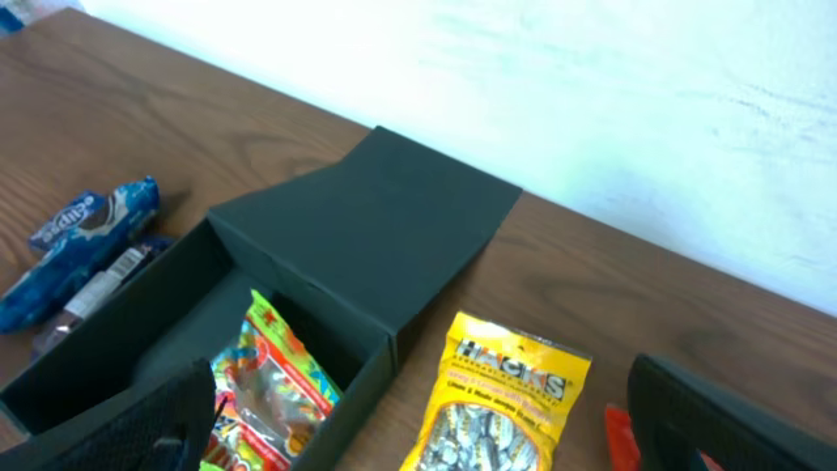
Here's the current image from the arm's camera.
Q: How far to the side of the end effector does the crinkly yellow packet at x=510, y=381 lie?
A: 2.9 in right, roughly.
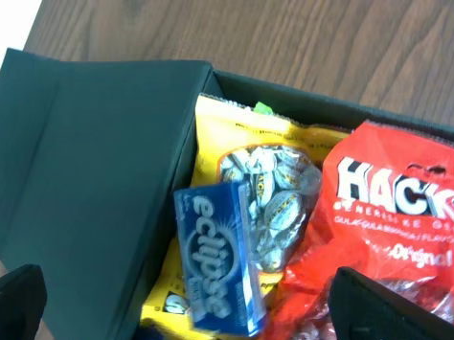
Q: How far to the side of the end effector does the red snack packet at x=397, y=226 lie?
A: 4.0 in right, roughly.
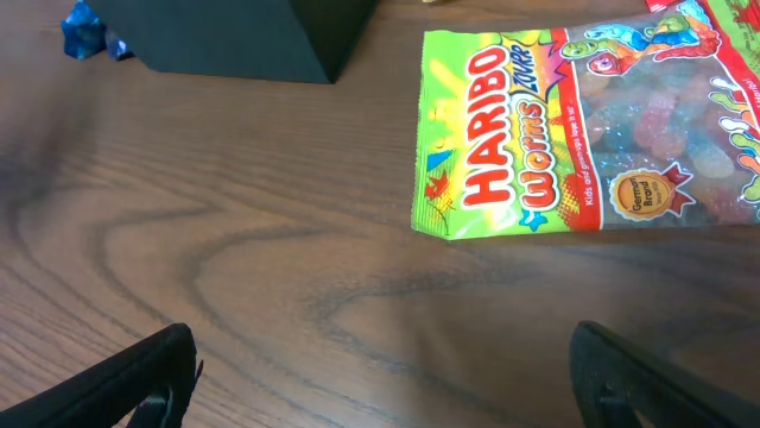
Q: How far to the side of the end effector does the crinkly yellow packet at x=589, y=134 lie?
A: 4.2 in right, roughly.
